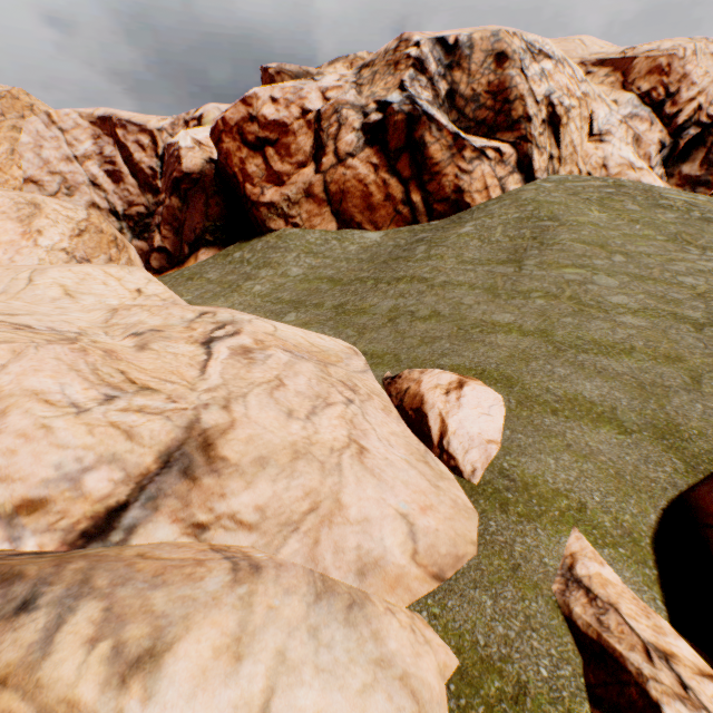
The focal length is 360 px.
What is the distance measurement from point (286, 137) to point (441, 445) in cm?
2966

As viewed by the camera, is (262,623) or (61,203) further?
(61,203)

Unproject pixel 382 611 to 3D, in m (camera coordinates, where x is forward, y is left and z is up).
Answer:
(4.61, -0.34, -3.29)

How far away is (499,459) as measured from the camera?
7070mm

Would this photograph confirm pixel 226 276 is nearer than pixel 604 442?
No

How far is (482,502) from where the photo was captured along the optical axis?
6.29m

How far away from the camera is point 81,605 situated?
11.3ft

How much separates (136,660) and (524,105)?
3547 centimetres

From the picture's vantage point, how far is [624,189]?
2436 centimetres

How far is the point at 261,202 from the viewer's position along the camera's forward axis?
96.8 ft

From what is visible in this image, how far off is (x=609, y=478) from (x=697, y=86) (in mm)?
51151

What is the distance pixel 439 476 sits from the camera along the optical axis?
685 centimetres

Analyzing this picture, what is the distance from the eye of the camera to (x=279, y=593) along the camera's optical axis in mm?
4199

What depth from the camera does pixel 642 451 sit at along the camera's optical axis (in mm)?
7004

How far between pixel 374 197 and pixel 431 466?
25287 mm

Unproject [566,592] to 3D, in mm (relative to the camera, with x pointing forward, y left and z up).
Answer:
(4773, -2812, -3155)

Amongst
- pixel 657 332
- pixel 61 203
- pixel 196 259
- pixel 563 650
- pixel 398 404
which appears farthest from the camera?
pixel 196 259

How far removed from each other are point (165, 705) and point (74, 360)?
662 centimetres

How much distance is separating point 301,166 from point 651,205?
964 inches

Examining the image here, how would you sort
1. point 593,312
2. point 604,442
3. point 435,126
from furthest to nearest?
point 435,126, point 593,312, point 604,442

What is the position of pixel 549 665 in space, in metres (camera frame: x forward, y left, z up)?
(4.20, -2.28, -3.64)

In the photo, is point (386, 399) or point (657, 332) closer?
point (386, 399)

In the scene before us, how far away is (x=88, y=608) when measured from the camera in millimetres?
3406
